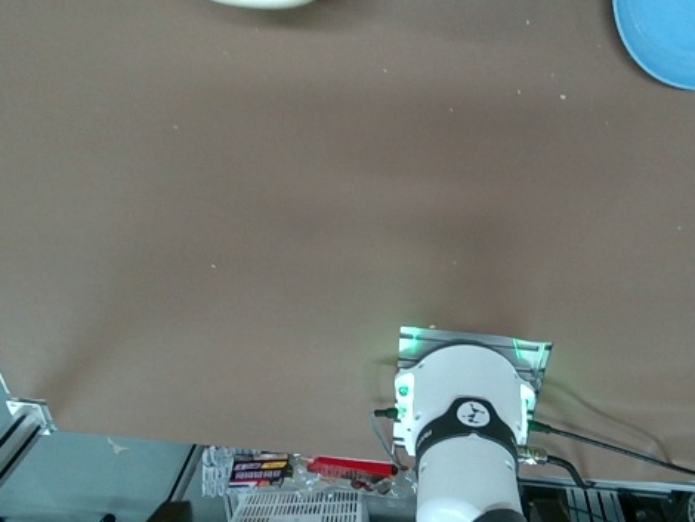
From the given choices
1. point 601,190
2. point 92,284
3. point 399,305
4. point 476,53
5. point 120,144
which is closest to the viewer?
point 476,53

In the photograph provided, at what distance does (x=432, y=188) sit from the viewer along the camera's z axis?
0.625m

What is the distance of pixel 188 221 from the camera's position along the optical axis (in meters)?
0.691

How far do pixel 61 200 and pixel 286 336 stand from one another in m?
0.308

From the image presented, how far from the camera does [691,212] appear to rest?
1.944ft

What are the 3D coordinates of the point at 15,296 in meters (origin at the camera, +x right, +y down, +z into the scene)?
(-0.433, 0.048, 0.788)

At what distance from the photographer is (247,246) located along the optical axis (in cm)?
69.6

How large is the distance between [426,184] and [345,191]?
90 millimetres

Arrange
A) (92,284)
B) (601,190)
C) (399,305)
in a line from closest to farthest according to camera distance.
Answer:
(601,190) → (399,305) → (92,284)

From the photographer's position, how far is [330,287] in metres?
0.711

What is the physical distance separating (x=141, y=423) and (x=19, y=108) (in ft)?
1.566

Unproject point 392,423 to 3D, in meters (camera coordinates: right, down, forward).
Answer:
(0.066, 0.236, 0.818)

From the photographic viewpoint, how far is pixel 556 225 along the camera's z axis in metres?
0.624

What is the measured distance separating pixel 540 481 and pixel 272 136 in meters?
0.664

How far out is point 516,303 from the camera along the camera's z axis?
685mm

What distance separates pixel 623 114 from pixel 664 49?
0.067 m

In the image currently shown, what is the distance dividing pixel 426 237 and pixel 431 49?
8.00 inches

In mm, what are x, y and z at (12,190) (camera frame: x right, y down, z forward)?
(-384, -81, 701)

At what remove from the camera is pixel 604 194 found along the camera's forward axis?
1.962 ft

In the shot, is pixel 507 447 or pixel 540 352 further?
pixel 540 352

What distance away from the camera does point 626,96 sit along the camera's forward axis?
0.545m

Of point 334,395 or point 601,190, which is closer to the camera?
point 601,190

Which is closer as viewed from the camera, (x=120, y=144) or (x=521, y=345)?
(x=120, y=144)
